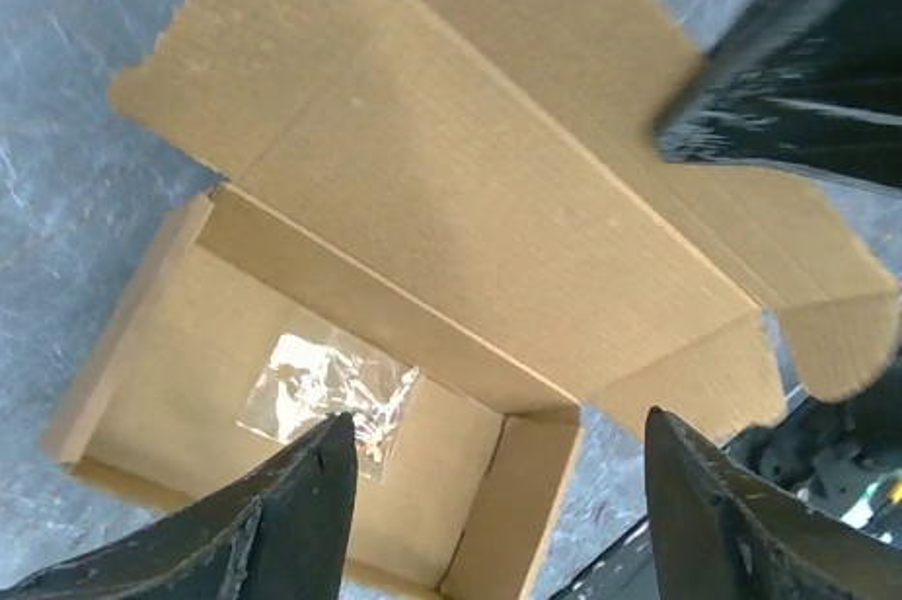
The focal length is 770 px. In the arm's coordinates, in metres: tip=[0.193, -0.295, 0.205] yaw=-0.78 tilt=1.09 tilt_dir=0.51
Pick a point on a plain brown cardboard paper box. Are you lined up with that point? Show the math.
Plain brown cardboard paper box: at (425, 102)
Spot straight below the gripper: (283, 447)
Error right in the picture ≈ 0.007 m
Error up in the picture ≈ 0.097 m
Picture right, in the arm's axes = (cos(yaw), sin(yaw)) = (cos(-0.78), sin(-0.78)) = (0.711, -0.703)
Picture up, in the arm's axes = (-sin(yaw), cos(yaw)) = (0.703, 0.711)
Move = error right * picture right + error up * picture up = 0.007 * (0.711, -0.703) + 0.097 * (0.703, 0.711) = (0.073, 0.064) m
Target = tip + move = (0.193, -0.295) + (0.073, 0.064) = (0.266, -0.231) m
Distance to move = sqrt(0.073^2 + 0.064^2) = 0.097 m
Lined up (within 0.02 m)? 0.097 >= 0.02, so no
